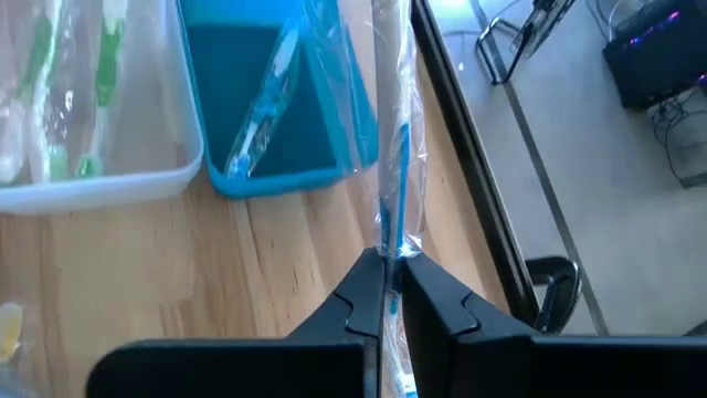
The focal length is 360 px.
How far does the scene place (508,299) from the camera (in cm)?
35.5

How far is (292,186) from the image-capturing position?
0.265m

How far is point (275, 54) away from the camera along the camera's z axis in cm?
31.9

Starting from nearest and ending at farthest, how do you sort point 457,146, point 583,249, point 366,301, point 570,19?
point 366,301
point 457,146
point 583,249
point 570,19

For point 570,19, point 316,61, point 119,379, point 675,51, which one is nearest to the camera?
point 119,379

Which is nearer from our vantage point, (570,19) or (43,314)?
(43,314)

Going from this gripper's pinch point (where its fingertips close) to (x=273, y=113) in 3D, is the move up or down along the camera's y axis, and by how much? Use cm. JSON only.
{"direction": "up", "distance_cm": 9.1}

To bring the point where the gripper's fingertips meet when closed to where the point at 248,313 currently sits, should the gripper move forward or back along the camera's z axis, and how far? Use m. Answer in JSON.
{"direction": "forward", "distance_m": 0.150}

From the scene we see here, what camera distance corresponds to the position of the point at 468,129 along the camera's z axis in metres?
0.380

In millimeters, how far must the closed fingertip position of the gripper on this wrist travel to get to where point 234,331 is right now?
191

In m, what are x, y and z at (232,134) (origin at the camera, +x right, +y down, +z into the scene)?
(-0.105, -0.053, 0.290)

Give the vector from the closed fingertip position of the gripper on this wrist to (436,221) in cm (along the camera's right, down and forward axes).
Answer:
(6.4, 0.4, 24.2)

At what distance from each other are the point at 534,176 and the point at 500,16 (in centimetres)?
95.2

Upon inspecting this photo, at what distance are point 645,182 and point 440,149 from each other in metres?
2.294

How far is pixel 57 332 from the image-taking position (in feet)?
0.697

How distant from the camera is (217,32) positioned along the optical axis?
1.029 feet

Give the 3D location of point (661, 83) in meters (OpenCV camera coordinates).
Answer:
(1.767, -0.679, 2.080)

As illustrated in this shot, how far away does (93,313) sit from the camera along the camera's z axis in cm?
22.2

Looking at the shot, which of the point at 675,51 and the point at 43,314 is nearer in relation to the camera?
the point at 43,314

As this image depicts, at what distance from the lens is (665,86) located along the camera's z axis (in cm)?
205.8

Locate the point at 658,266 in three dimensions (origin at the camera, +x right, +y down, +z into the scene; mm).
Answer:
(1567, 358, 1858)

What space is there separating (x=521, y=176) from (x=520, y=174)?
0.037 feet

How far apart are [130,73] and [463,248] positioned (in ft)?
1.065

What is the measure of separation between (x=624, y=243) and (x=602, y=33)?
1.514m

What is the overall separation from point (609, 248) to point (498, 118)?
33.30 inches

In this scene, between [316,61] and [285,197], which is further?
[316,61]

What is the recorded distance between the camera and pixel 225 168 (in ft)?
0.892
